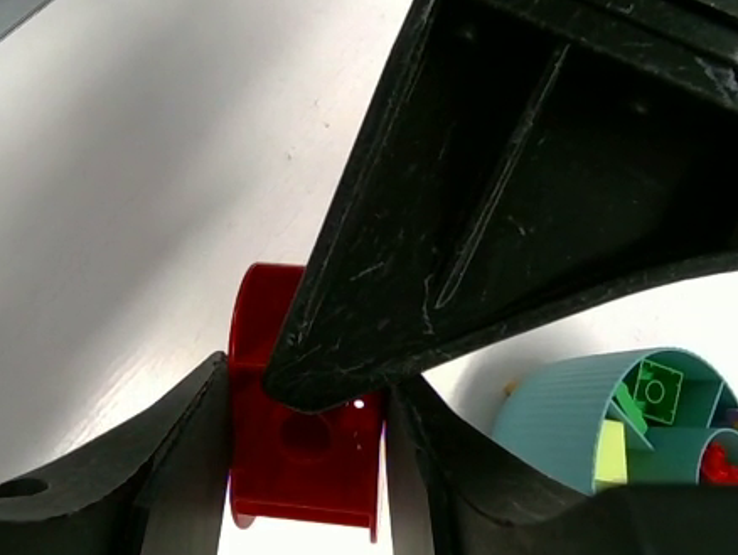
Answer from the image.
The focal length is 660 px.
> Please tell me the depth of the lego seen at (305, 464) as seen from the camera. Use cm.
about 13.1 centimeters
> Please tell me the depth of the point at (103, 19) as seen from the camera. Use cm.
about 32.1 centimeters
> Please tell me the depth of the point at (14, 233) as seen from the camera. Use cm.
about 28.0 centimeters
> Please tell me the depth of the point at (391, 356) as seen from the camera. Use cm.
about 11.9 centimeters
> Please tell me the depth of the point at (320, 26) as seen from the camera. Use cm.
about 39.4 centimeters
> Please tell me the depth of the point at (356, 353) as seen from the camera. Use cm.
about 11.9 centimeters
